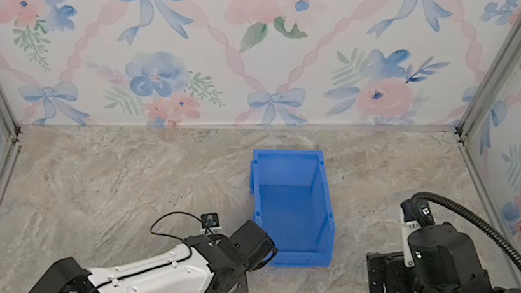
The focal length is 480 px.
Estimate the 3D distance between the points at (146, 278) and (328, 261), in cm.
49.7
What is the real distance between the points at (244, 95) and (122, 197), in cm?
39.3
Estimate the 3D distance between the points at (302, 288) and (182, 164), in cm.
41.1
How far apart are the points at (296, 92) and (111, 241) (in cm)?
57.0
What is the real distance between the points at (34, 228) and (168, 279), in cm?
56.7
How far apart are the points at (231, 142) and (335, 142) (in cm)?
26.4
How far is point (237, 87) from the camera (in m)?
1.165
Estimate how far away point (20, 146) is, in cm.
120.3
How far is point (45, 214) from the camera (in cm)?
106.6
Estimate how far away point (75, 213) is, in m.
1.066
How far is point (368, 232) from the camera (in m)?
1.036
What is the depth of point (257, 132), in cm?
121.9
